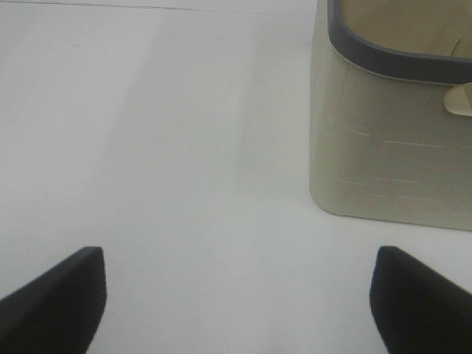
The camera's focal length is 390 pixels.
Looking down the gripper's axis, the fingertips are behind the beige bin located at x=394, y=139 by 19.1cm.
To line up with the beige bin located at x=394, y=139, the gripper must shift right.
